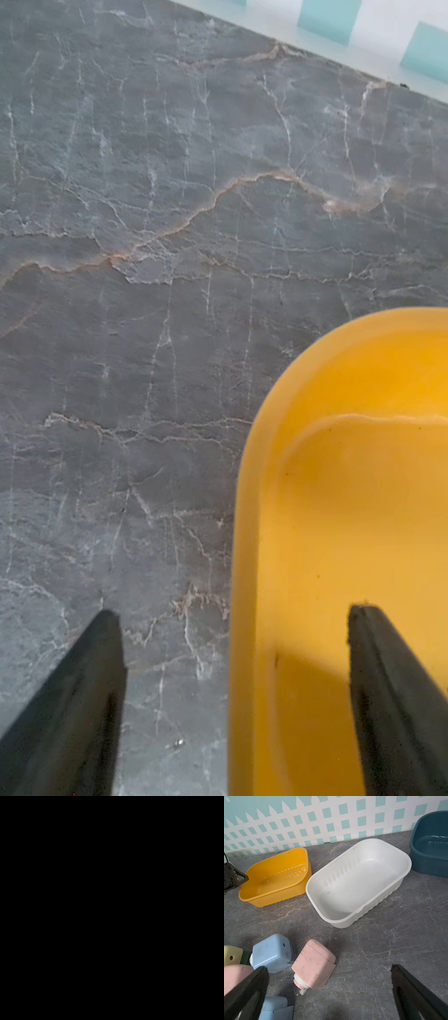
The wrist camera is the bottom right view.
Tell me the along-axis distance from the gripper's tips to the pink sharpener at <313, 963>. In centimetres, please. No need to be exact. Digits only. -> 9
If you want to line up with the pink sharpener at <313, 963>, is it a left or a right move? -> left
